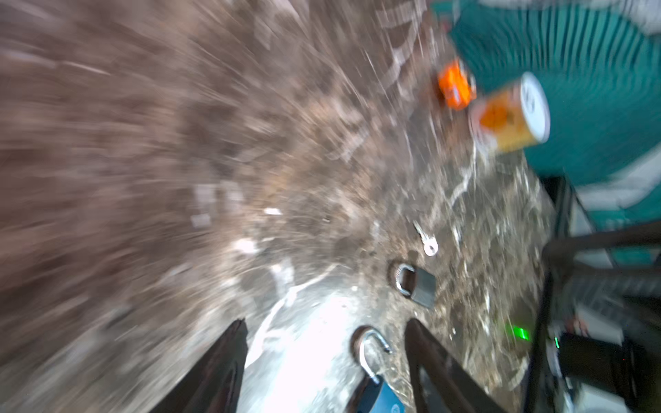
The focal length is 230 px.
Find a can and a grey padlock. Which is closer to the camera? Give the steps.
Can: pixel (510, 115), depth ~ 28.6 cm
Grey padlock: pixel (423, 281), depth ~ 22.9 cm
Comparison: 22.9 < 28.6
Closer: grey padlock
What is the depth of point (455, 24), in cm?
39.5
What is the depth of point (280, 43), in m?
0.21
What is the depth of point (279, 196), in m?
0.19
